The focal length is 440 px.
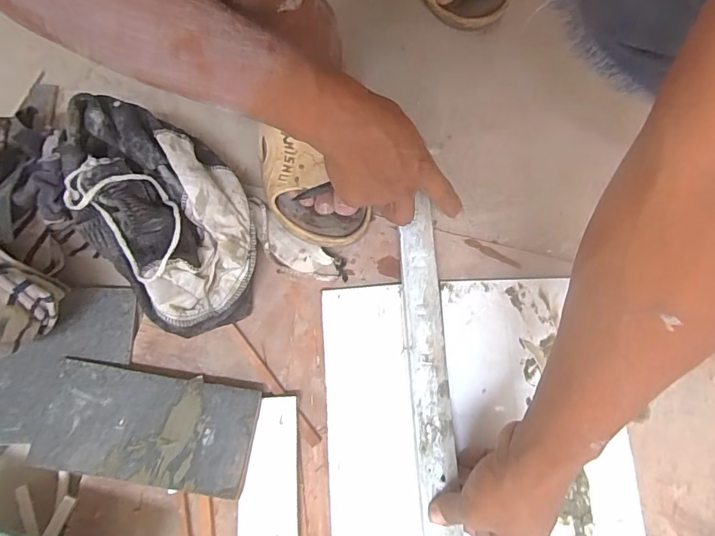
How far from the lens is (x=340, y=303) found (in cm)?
45.0

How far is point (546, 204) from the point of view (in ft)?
1.613

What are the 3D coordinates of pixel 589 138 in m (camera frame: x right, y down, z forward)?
(0.269, -0.150, 0.511)

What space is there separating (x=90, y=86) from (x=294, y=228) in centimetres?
32.9

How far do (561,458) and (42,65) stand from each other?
0.685 m

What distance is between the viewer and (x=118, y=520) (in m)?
0.408

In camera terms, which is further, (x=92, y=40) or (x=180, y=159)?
(x=180, y=159)

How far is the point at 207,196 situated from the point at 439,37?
1.145ft

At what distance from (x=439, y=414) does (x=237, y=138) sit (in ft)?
1.225

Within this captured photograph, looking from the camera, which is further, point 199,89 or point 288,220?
point 288,220

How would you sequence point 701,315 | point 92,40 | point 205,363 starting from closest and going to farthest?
point 701,315 → point 92,40 → point 205,363

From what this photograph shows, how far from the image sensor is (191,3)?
0.270 meters

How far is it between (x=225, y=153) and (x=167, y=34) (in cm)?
25.1

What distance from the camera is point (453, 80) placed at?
530mm

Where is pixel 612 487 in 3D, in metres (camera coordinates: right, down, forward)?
(0.235, 0.203, 0.405)

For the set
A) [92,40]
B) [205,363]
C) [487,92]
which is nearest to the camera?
[92,40]

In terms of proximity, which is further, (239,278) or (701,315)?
(239,278)

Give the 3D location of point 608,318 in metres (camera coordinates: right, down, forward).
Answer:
(0.132, 0.026, 0.231)

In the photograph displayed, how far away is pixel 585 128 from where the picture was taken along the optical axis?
515 mm

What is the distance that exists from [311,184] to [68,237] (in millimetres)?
271

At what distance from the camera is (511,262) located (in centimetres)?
46.9

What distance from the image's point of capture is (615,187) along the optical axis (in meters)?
0.229

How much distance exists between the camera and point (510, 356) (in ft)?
1.429
